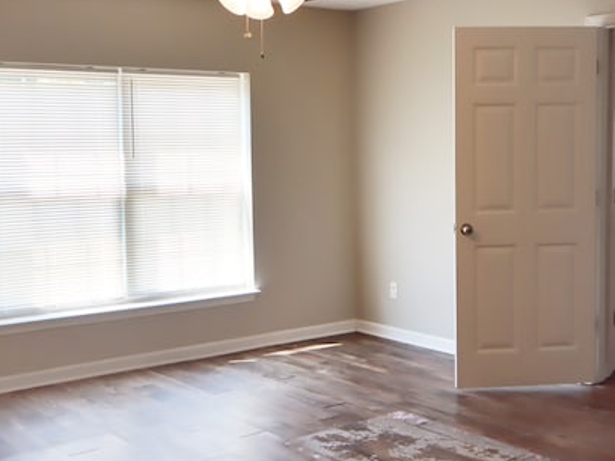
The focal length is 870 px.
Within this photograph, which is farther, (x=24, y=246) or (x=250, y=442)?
(x=24, y=246)

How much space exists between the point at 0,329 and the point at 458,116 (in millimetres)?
2909

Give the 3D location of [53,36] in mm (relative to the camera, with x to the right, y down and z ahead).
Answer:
(-1512, -1155, 5231)

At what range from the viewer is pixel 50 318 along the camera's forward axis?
531 centimetres

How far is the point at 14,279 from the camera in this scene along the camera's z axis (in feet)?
17.3

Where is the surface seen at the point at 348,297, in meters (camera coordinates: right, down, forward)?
(0.32, 0.52, 6.69)

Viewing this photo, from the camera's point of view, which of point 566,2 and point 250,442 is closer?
point 250,442

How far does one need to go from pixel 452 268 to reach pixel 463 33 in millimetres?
1788

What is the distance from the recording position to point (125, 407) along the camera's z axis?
4.79m

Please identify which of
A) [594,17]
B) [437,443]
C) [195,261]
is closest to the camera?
[437,443]

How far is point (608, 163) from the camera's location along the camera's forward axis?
5032mm

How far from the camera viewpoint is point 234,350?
6.06 m

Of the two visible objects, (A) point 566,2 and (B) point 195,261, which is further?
(B) point 195,261

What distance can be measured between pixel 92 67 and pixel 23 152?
680 mm

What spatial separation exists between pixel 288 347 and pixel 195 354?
26.8 inches

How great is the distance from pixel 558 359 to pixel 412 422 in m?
1.07

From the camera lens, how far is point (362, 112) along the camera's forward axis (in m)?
6.50

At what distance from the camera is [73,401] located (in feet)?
16.2

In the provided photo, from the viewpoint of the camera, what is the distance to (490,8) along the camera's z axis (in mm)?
5474

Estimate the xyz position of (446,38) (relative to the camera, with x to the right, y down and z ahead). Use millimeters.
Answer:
(936, -1290, 5775)

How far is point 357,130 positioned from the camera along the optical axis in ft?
21.5

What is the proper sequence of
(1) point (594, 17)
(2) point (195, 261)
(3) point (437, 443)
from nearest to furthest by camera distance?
(3) point (437, 443)
(1) point (594, 17)
(2) point (195, 261)

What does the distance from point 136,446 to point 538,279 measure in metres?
2.36
